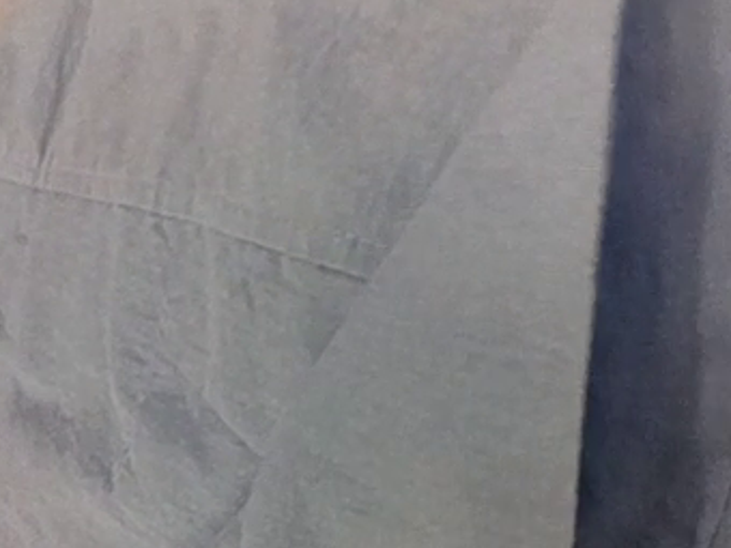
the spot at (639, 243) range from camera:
10.4 cm.
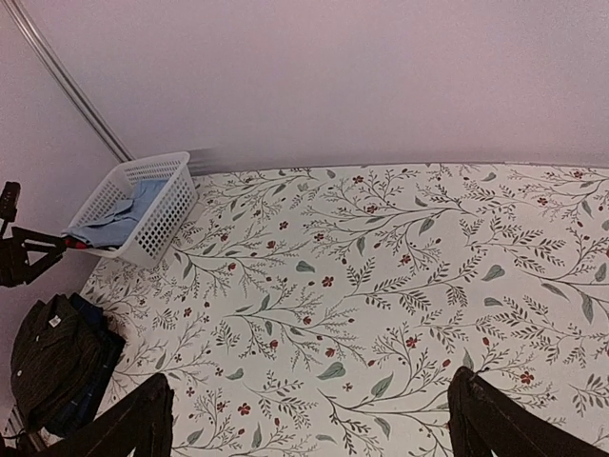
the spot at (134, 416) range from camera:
6.9 cm.
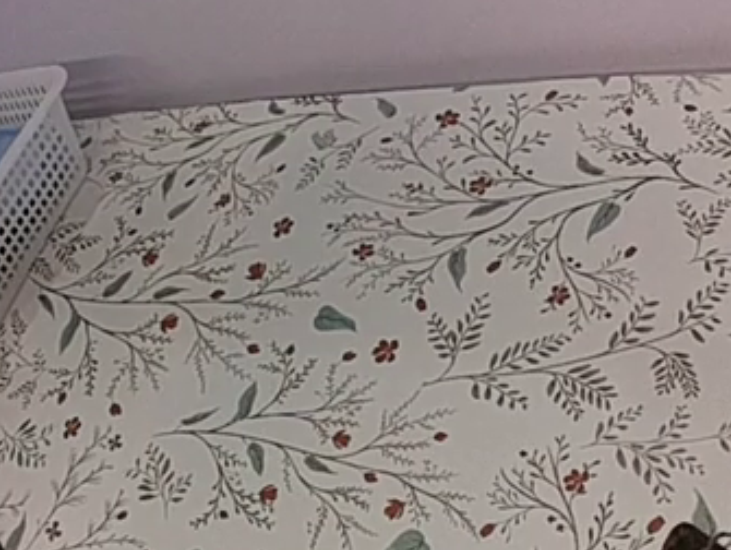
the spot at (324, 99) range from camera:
61.1 cm.
